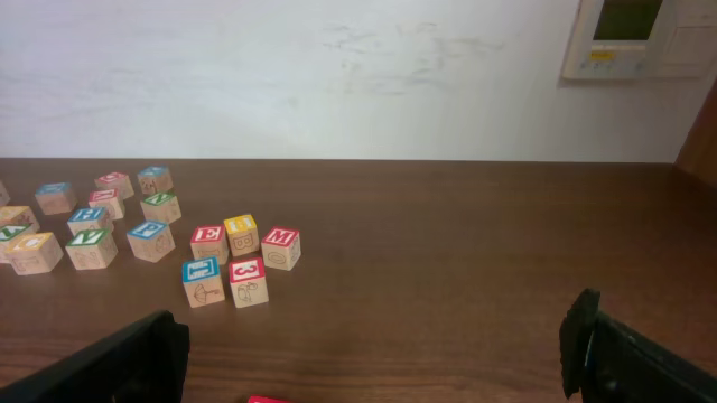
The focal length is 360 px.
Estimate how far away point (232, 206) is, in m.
0.490
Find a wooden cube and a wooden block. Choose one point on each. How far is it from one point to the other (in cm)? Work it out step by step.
Wooden cube: pixel (203, 284), depth ~ 32.3 cm
Wooden block: pixel (280, 242), depth ~ 36.7 cm
Offset across the image ~ 6.9 cm
Depth offset = 36.7 - 32.3 = 4.4 cm
Straight-line distance = sqrt(offset across the image**2 + depth offset**2) = sqrt(6.9**2 + 4.4**2) = 8.2 cm
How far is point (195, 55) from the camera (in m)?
0.548
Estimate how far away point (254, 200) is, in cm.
50.3
